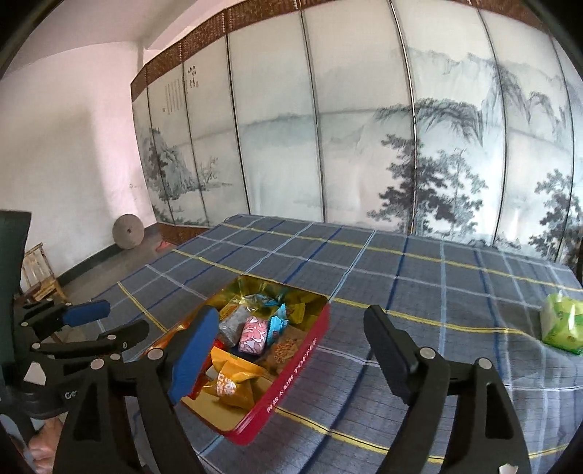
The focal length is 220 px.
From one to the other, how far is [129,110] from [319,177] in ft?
9.773

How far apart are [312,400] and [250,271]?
334mm

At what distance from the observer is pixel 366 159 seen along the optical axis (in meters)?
0.980

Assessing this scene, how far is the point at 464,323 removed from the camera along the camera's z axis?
28.0 cm

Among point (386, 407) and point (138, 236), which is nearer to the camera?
point (386, 407)

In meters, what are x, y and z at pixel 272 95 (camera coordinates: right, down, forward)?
(-0.102, -0.833, 1.030)

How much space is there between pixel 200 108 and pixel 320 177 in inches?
39.06

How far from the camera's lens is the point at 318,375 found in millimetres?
260

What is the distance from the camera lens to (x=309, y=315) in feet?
1.177

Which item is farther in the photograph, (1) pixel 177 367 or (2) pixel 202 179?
(2) pixel 202 179

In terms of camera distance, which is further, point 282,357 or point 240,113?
point 240,113

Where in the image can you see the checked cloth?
(516, 352)

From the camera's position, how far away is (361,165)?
3.305 ft

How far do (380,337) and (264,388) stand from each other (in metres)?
0.213

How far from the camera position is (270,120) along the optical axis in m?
1.108

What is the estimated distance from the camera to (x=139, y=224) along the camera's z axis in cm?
255.4

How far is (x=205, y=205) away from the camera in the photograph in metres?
1.648

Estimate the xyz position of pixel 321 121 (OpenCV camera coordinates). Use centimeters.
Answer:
(15.4, -63.9, 100.5)
